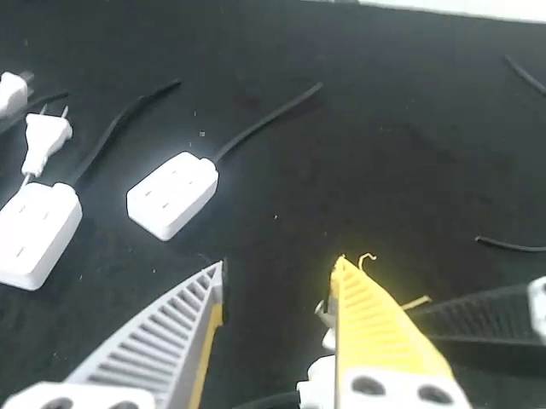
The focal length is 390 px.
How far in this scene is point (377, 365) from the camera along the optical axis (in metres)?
0.083

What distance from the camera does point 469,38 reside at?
0.432m

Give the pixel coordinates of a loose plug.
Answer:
[43,136]

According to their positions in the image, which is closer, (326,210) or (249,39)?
(326,210)

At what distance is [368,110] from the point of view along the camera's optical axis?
32.3 centimetres

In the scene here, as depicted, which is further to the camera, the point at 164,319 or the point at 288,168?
the point at 288,168

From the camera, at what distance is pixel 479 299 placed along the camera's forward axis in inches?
5.40

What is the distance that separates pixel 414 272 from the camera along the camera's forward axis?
0.779 feet

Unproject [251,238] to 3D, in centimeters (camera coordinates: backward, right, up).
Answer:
(-22.9, -0.7, -2.2)

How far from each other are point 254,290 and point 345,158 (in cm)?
12.7

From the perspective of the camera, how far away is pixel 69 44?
0.299m

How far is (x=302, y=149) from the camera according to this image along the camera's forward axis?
0.281 m

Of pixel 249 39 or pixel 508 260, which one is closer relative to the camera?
pixel 508 260

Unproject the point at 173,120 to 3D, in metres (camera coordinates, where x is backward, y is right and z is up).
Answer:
(-0.273, -0.063, 0.056)

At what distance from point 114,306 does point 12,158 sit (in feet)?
0.361

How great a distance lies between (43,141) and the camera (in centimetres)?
22.7

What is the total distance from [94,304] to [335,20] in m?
0.353

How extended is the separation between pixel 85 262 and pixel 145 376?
0.143 m
